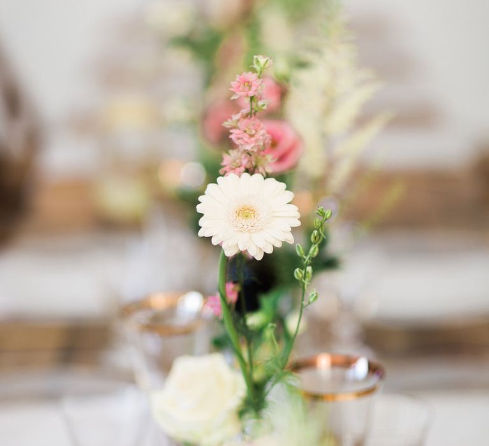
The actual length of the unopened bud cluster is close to 3.1 inches.
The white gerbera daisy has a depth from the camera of 31.2 inches.
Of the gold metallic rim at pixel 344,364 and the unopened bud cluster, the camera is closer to the unopened bud cluster.
